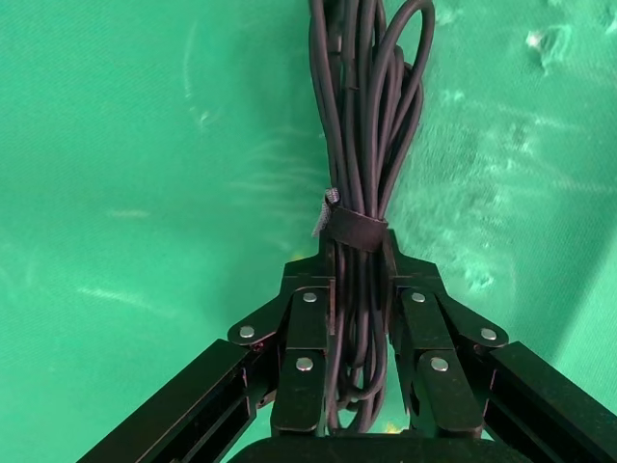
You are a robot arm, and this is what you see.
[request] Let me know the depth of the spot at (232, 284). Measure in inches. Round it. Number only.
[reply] 8
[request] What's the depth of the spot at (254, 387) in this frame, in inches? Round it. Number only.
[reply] 4
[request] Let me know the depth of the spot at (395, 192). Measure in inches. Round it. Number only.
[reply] 7
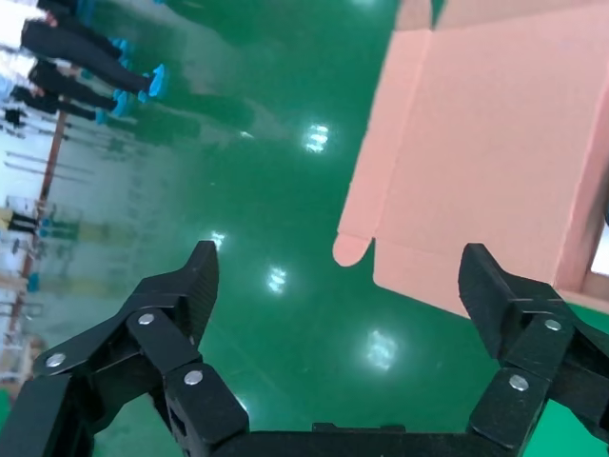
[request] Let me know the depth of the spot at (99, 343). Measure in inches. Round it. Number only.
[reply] 4
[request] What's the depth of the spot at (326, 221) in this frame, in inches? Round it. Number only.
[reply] 22
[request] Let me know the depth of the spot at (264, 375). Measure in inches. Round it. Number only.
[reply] 24
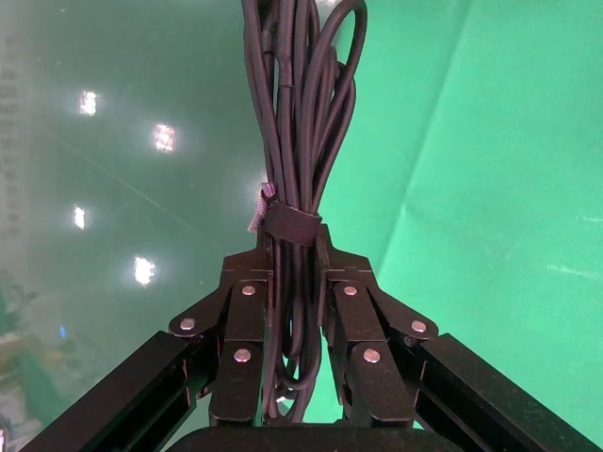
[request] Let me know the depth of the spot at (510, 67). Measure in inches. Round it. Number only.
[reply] 12
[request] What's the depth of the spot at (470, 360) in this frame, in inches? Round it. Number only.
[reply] 4
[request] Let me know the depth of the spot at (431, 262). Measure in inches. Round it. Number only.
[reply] 15
